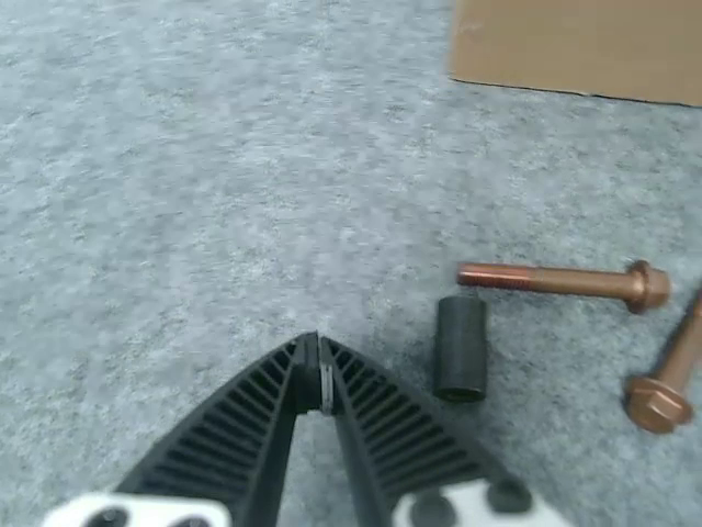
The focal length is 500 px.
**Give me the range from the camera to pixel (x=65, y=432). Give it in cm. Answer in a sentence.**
It's roughly 13.1 centimetres from the lens.

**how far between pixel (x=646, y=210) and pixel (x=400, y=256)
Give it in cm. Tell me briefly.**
Estimated: 9.2 centimetres.

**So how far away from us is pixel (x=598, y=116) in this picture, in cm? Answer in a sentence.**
Pixel (x=598, y=116) sits about 18.6 centimetres away.

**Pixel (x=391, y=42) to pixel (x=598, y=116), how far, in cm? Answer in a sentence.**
They're about 8.2 centimetres apart.

